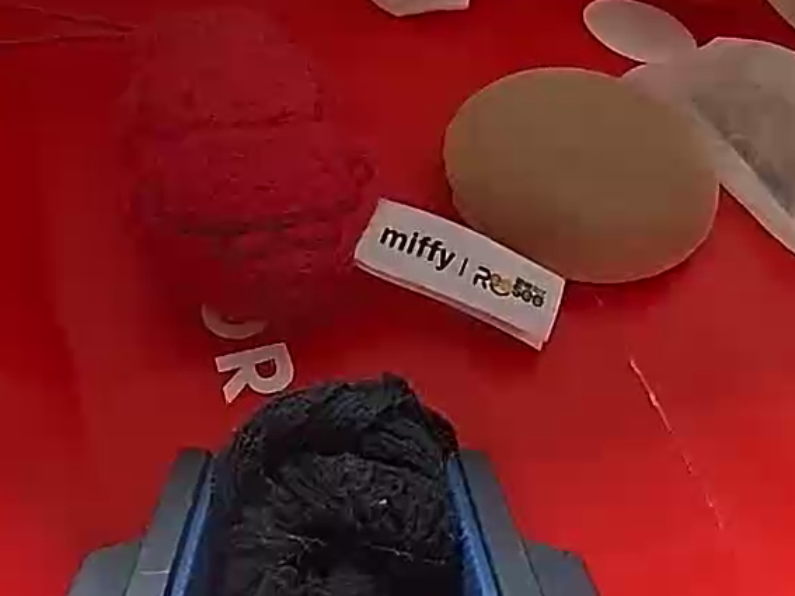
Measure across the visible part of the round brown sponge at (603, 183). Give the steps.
Actual span ~ 5.4 cm
Opposite edges: (460, 109), (704, 235)
Span in pixels = sqrt((704 - 460)**2 + (235 - 109)**2) = 275 px
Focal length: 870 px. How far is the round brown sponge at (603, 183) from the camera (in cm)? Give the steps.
Depth = focal length * actual span / span in pixels = 870 * 5.4 / 275 = 17.1 cm
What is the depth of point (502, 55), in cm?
19.7
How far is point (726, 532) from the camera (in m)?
0.123
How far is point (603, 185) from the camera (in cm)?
15.8
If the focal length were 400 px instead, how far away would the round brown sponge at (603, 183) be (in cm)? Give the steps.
Depth = focal length * actual span / span in pixels = 400 * 5.4 / 275 = 7.9 cm
